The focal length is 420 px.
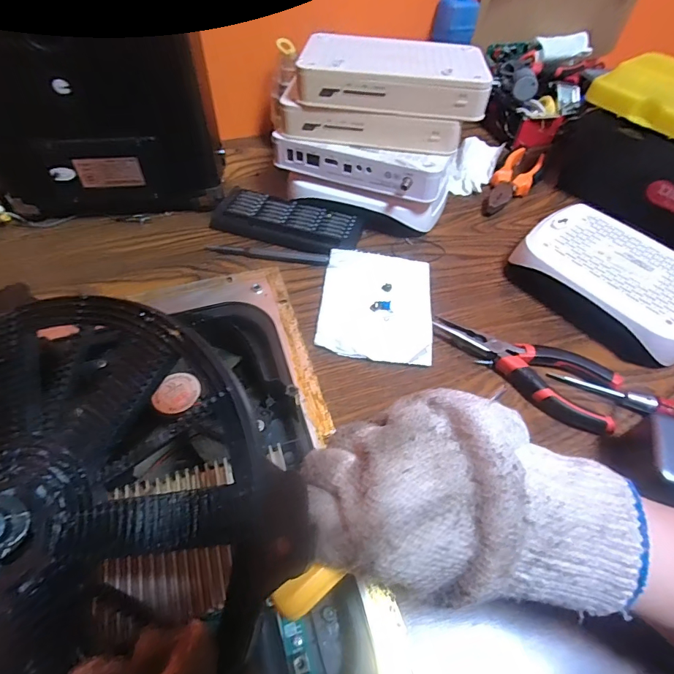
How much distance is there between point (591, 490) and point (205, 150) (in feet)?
1.364

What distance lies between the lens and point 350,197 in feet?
1.438

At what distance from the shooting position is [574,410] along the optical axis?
0.327 m

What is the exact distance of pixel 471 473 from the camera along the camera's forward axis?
0.552 ft

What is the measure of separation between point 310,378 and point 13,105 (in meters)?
0.339

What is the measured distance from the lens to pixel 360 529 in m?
0.158

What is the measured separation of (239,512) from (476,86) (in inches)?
15.38

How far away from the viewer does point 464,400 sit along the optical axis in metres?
0.186

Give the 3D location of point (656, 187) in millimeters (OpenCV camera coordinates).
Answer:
(340, -159, 448)

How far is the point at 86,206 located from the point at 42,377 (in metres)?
0.290

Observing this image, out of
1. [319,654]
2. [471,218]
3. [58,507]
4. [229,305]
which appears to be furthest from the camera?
[471,218]

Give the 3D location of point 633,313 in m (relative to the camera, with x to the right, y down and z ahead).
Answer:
(0.249, -0.020, 0.354)

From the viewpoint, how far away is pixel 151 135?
0.390 metres

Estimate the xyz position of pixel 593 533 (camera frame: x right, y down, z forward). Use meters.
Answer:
(0.098, 0.075, 0.162)

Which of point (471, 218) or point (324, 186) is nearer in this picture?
point (324, 186)

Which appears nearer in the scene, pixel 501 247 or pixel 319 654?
pixel 319 654

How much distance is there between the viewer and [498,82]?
0.569 m

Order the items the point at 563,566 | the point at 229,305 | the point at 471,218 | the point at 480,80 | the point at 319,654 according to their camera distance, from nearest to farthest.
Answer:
the point at 563,566 → the point at 319,654 → the point at 229,305 → the point at 480,80 → the point at 471,218

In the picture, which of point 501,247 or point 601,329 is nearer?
point 601,329

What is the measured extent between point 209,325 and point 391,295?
0.175m

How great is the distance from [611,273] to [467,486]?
31.4 cm

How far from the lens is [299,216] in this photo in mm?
452

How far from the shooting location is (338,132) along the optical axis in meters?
0.411
